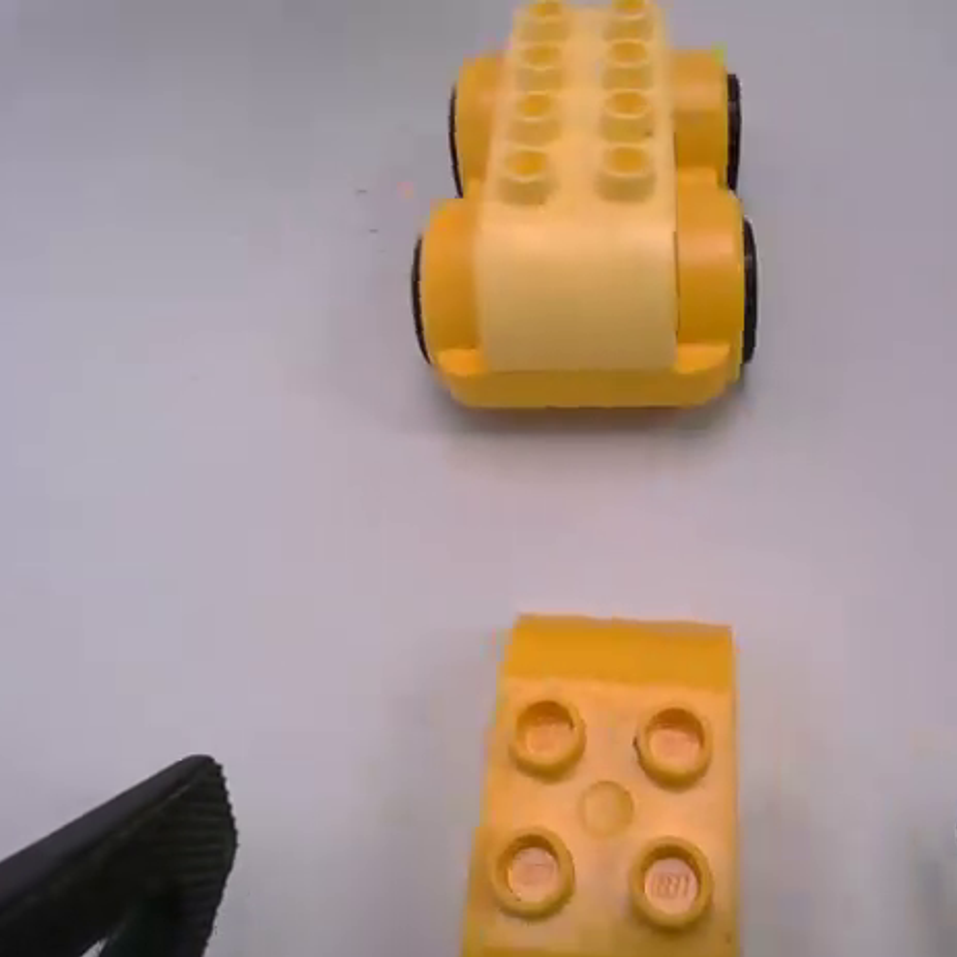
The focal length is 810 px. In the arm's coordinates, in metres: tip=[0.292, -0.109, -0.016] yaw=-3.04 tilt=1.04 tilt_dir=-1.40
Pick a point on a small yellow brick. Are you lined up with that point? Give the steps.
Small yellow brick: at (604, 809)
Where the gripper would land if lowered straight down: (604, 804)
Gap right in the picture ≈ 0.000 m
Gap up in the picture ≈ -0.001 m
Picture right, in the arm's axes = (cos(yaw), sin(yaw)) = (cos(-3.04), sin(-3.04)) = (-0.995, -0.101)
Picture up, in the arm's axes = (-sin(yaw), cos(yaw)) = (0.101, -0.995)
Move = gap right * picture right + gap up * picture up = 0.000 * (-0.995, -0.101) + (-0.001) * (0.101, -0.995) = (0.000, 0.001) m
Goal = tip + move = (0.292, -0.109) + (0.000, 0.001) = (0.292, -0.108) m
Length of the move = sqrt(0.000^2 + 0.001^2) = 0.001 m
Lined up (within 0.02 m)? 0.001 < 0.02, so yes
